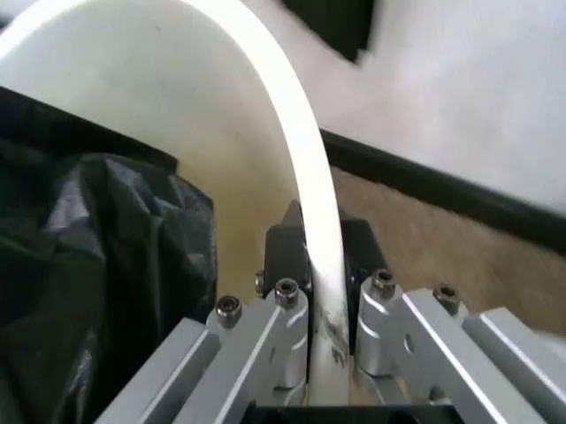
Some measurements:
Question: What's the z-distance of point (35, 61) from the camera? Reply in plain English.
Answer: It's about 15.4 centimeters away.

Question: Along the viewing direction, how far away is point (231, 49)? Reply in plain English.
Answer: About 13.0 centimeters.

Question: What distance is point (182, 77) from the camera at? Reply in plain English.
Answer: 16.3 centimeters, roughly.

Question: How far apart are point (35, 61) and point (182, 77) in real space, point to point? Reply in plain English.
Answer: About 7.7 centimeters apart.

Question: What depth would a depth sensor at the camera report for point (53, 105)? Reply in plain English.
Answer: 16.9 centimeters.

Question: Point (346, 70) — depth? Reply in plain English.
Answer: It's 28.8 centimeters away.

